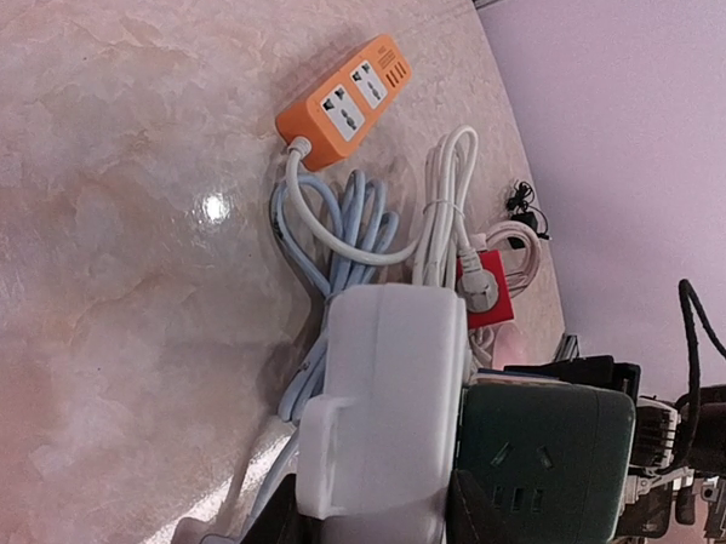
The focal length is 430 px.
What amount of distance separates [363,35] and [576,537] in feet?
1.357

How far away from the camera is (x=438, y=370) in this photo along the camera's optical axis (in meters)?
0.089

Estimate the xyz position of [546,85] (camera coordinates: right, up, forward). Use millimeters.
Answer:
(355, 365, 729)

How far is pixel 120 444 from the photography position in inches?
6.70

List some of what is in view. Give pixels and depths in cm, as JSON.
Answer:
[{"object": "dark green cube plug", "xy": [544, 459], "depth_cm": 11.5}, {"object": "long white power strip", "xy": [393, 387], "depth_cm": 8.8}, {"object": "orange power strip", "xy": [344, 102], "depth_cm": 28.5}]

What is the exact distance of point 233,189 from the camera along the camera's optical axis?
0.243 meters

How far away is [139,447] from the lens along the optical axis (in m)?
0.178

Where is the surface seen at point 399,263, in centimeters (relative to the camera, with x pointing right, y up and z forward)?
(2.4, 0.6, 28.2)

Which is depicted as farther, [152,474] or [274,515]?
[152,474]

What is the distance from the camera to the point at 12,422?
0.132 metres

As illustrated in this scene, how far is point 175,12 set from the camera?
0.710 feet

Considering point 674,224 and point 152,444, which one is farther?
point 674,224

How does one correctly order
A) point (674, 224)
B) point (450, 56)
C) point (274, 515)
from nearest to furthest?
point (274, 515) → point (450, 56) → point (674, 224)

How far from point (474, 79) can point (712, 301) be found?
2.009 ft

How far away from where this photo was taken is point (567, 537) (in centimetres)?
10.7

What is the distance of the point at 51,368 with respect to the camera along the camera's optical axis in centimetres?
15.2

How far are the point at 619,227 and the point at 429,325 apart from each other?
31.23 inches

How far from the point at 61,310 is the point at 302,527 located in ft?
0.496
